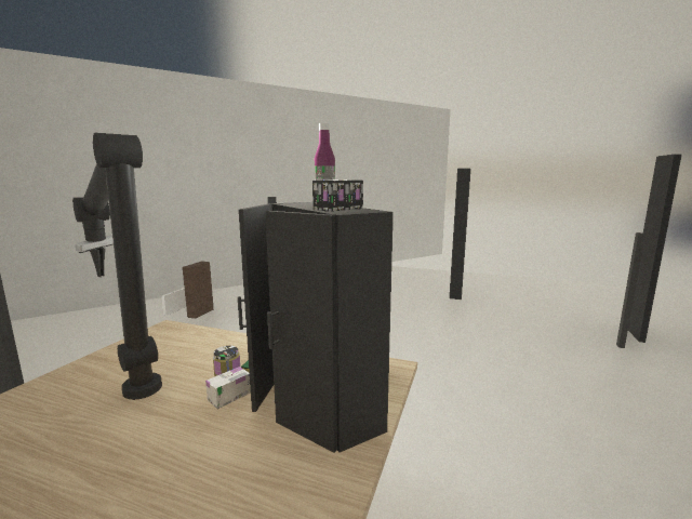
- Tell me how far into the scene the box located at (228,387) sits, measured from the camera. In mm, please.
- 1150 millimetres
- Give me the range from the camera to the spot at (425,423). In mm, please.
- 2085 millimetres
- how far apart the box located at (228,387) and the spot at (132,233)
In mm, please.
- 551 millimetres
